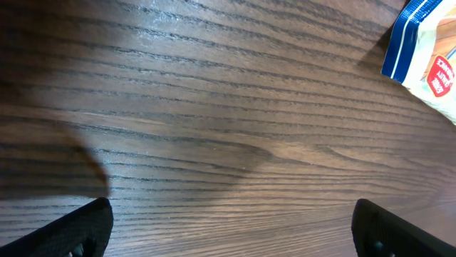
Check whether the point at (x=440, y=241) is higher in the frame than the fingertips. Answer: No.
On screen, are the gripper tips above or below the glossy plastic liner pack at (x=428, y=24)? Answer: The gripper tips appear below the glossy plastic liner pack at (x=428, y=24) in the 2D image.
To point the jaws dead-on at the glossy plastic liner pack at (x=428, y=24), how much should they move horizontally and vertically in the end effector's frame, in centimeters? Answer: The sideways and vertical offset from the gripper's axis to the glossy plastic liner pack at (x=428, y=24) is 11.5 cm right and 6.8 cm up.
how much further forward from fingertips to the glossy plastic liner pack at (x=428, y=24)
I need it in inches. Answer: The glossy plastic liner pack at (x=428, y=24) is 2.9 in ahead.
